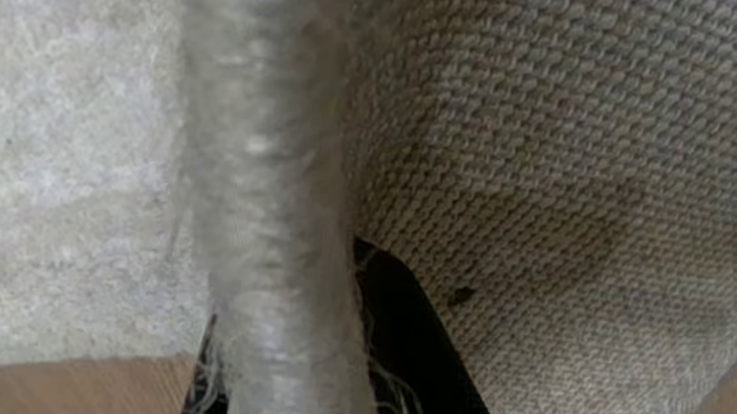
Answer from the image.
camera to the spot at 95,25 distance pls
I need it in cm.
Its depth is about 35 centimetres.
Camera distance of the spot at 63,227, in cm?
44 centimetres from the camera.
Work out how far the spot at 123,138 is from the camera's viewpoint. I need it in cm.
39 centimetres or so.
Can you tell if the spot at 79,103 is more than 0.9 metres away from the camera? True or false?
False
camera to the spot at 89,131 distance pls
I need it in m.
It's 0.39 metres away.
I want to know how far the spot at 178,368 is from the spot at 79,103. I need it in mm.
About 197 millimetres.
